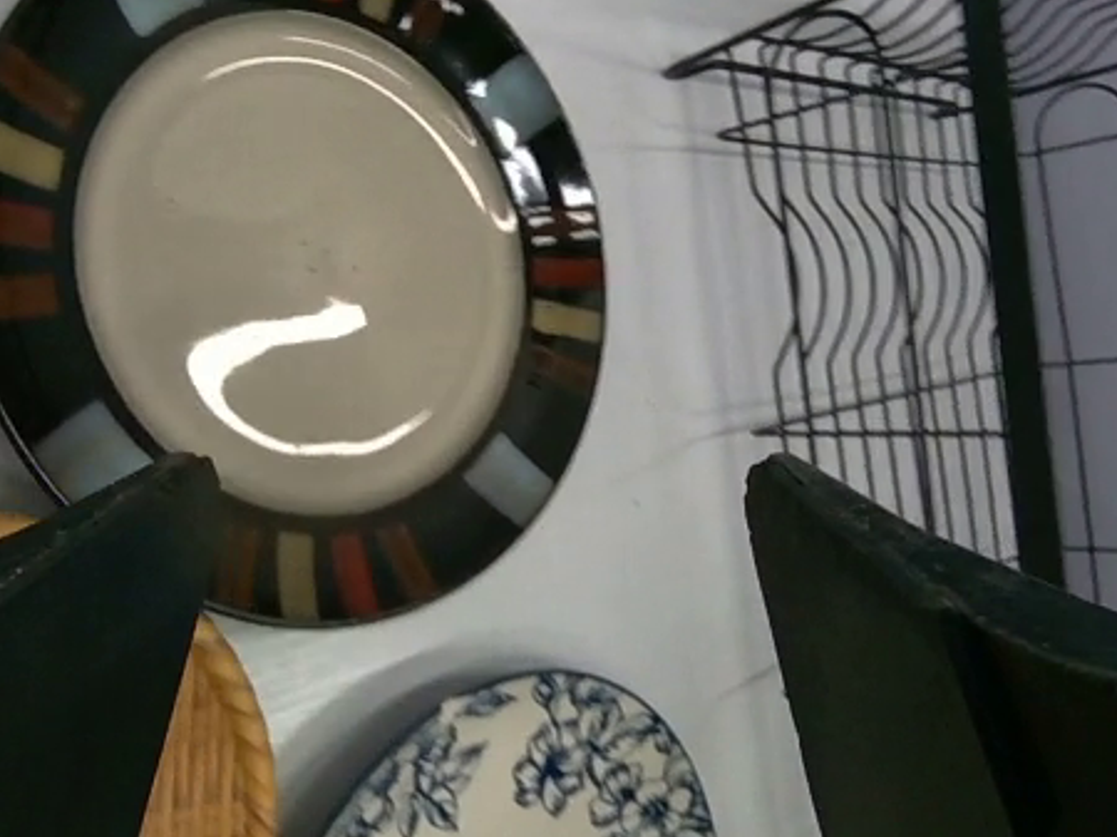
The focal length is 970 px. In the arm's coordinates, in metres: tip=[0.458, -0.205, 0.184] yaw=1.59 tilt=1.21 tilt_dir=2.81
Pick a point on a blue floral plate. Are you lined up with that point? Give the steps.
Blue floral plate: pixel (537, 815)
Going straight down, the gripper lands at: (117, 501)
Gap right in the picture: about 0.157 m
Gap up in the picture: about -0.110 m
Picture right, in the arm's axes = (cos(yaw), sin(yaw)) = (cos(1.59), sin(1.59)) = (-0.019, 1.000)
Picture up, in the arm's axes = (-sin(yaw), cos(yaw)) = (-1.000, -0.019)
Move = gap right * picture right + gap up * picture up = 0.157 * (-0.019, 1.000) + (-0.110) * (-1.000, -0.019) = (0.107, 0.159) m
New position = tip + move = (0.458, -0.205) + (0.107, 0.159) = (0.565, -0.046) m
Length of the move = sqrt(0.107^2 + 0.159^2) = 0.192 m
Lined up (within 0.02 m)? 0.192 >= 0.02, so no
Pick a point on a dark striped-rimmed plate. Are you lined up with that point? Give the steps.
Dark striped-rimmed plate: pixel (276, 222)
Going straight down, the gripper lands at: (117, 501)
Gap right in the picture: about 0.042 m
Gap up in the picture: about 0.088 m
Picture right, in the arm's axes = (cos(yaw), sin(yaw)) = (cos(1.59), sin(1.59)) = (-0.019, 1.000)
Picture up, in the arm's axes = (-sin(yaw), cos(yaw)) = (-1.000, -0.019)
Move = gap right * picture right + gap up * picture up = 0.042 * (-0.019, 1.000) + 0.088 * (-1.000, -0.019) = (-0.089, 0.040) m
New position = tip + move = (0.458, -0.205) + (-0.089, 0.040) = (0.369, -0.165) m
Length of the move = sqrt((-0.089)^2 + 0.040^2) = 0.098 m
Lined up (within 0.02 m)? 0.098 >= 0.02, so no
